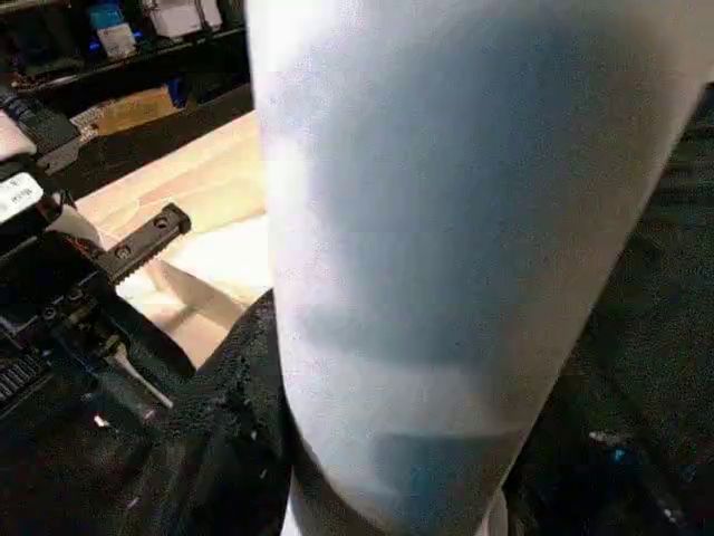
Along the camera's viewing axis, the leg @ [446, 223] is 4.8cm out.
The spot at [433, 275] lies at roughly 5.1cm from the camera.
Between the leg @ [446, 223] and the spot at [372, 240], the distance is 0.9cm.
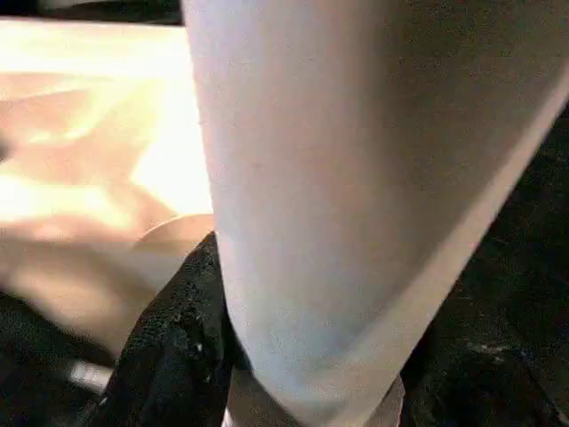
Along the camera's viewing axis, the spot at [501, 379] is 6.2cm out.
